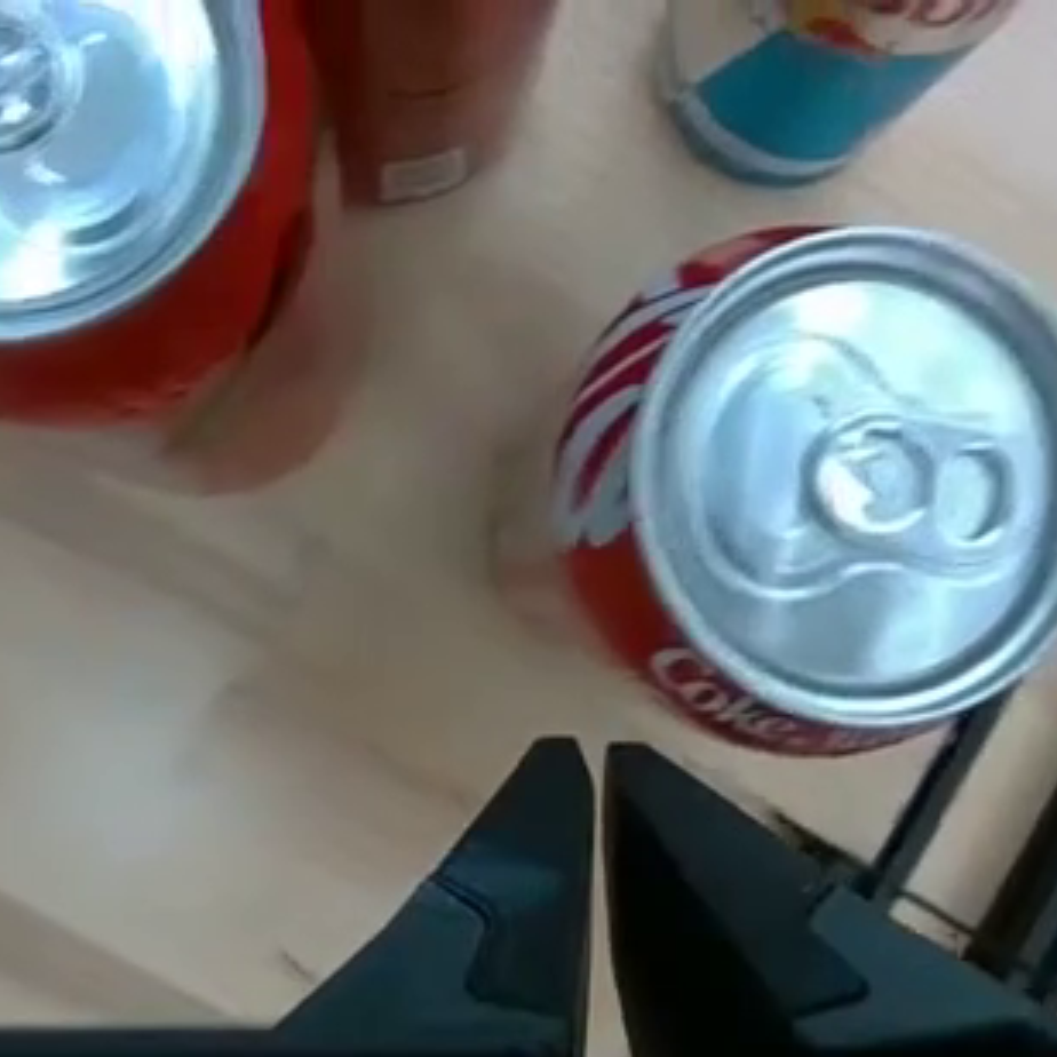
Q1. If the blue can seen at <797, 73> were pushed to the right in the image, would it end up nearer the photo's centre? Format: JSON
A1. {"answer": "no"}

Q2. If a scanner swept across the photo starting from its right edge, which would it reach first, the large red can seen at <18, 169> or the Coca-Cola can seen at <811, 533>? Format: JSON
A2. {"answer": "the Coca-Cola can"}

Q3. If this photo were converted to a disparity image with closer points shown lighter, which would be lighter, the large red can seen at <18, 169> or the blue can seen at <797, 73>? Format: JSON
A3. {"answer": "the large red can"}

Q4. In a left-right flipped copy of this picture, which side would the large red can seen at <18, 169> be on relative to the blue can seen at <797, 73>, right or left? Format: JSON
A4. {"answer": "right"}

Q5. If the photo were rotated 90 degrees clockwise, which would be further right: the blue can seen at <797, 73> or the Coca-Cola can seen at <811, 533>? Format: JSON
A5. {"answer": "the blue can"}

